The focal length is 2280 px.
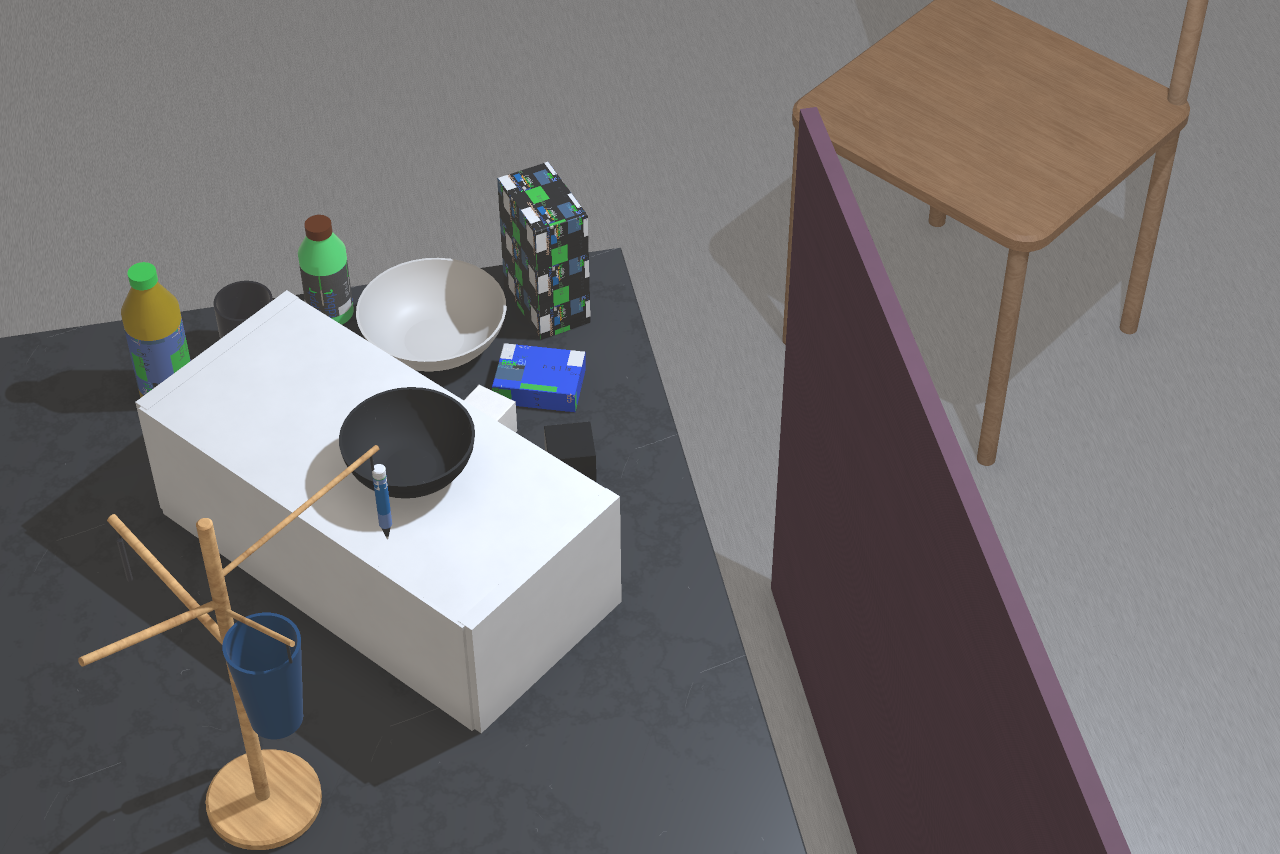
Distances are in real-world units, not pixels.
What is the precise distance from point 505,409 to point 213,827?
0.57 meters

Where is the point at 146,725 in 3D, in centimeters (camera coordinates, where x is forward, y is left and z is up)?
(223.6, 48.3, -29.2)

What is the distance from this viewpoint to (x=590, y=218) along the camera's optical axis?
12.502ft

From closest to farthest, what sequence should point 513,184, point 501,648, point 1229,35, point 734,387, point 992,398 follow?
point 501,648
point 513,184
point 992,398
point 734,387
point 1229,35

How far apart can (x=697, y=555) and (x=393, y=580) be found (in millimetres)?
373

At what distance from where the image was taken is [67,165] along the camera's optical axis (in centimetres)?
390.8

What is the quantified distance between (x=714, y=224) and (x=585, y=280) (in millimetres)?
1254

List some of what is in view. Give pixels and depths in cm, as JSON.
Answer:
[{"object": "bowl", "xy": [409, 439], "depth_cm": 226.8}, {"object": "bottle", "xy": [325, 270], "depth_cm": 255.5}]

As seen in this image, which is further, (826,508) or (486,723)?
(826,508)

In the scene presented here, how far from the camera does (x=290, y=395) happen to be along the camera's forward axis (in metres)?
2.32

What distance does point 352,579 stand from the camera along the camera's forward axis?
220.9 cm

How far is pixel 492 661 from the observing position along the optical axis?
7.132ft

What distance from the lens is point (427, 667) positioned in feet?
7.26

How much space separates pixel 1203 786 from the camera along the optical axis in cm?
302.9

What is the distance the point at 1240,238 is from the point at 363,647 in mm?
2025

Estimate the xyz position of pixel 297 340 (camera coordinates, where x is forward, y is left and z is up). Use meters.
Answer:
(2.373, 0.356, 0.090)

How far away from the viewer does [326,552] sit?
2.21 meters
